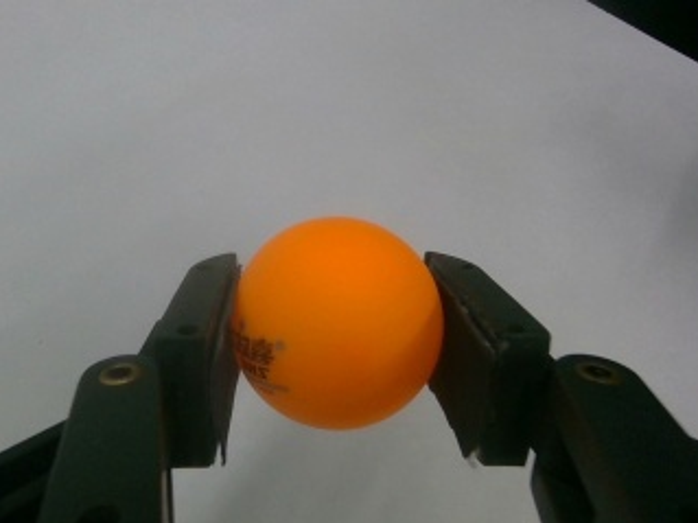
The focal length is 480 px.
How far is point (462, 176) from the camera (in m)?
0.26
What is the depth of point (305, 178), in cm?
23.3
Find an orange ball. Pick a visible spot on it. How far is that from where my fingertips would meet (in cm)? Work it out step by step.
Where the fingertips would meet: pixel (328, 290), depth ≈ 11.2 cm
Orange ball: pixel (338, 311), depth ≈ 6.2 cm
Forward = object depth − fingertip depth = 6.2 − 11.2 = -5.0 cm
Right of the fingertips ≈ -0.4 cm
Down from the fingertips ≈ 0.0 cm
Distance = √(forward² + right² + down²) = √((-5.0)² + (-0.4)² + 0.0²) = 5.0 cm
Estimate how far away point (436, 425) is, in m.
0.18
